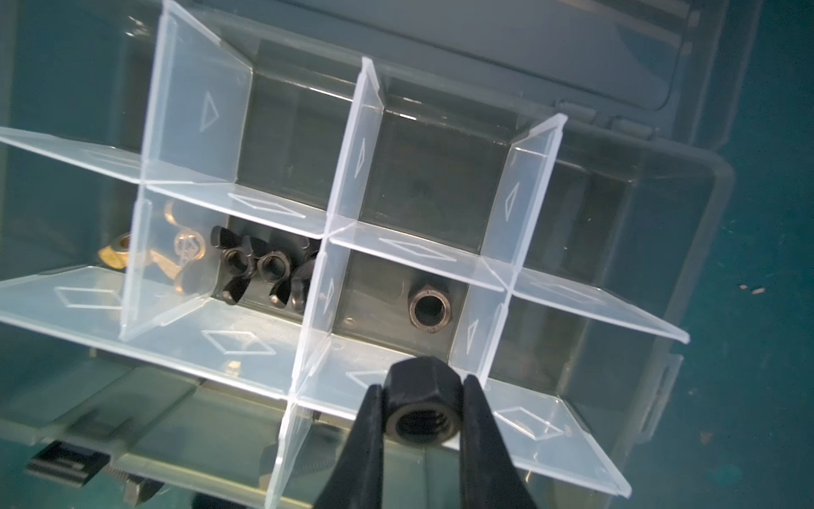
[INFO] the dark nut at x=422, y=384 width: 2.2 centimeters
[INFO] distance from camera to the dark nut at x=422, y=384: 8.1 centimeters
